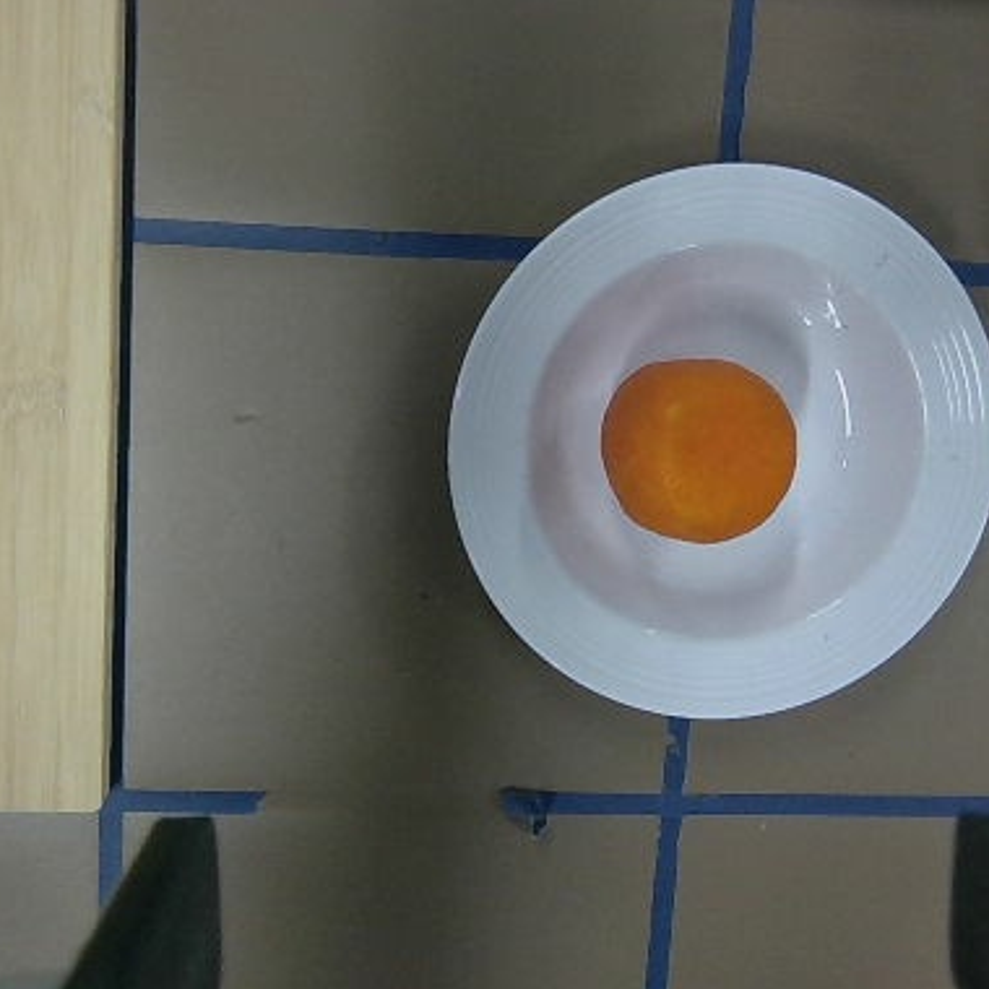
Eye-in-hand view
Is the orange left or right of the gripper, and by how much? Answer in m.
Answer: 0.063 m right.
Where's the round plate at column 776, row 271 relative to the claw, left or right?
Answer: Right.
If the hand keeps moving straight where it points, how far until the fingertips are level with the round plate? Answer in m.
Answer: 0.332 m.
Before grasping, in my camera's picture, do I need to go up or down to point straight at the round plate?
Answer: Up.
